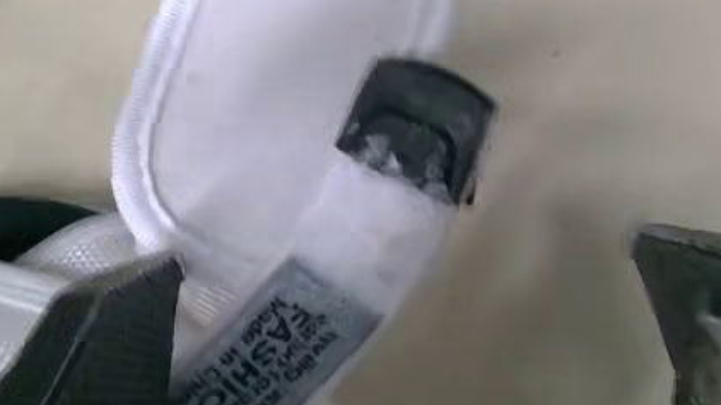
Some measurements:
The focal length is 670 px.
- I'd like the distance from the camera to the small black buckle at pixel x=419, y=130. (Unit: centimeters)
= 9
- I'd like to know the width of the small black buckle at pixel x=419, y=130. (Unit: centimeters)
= 2
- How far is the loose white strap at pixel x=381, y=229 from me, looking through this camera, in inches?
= 3
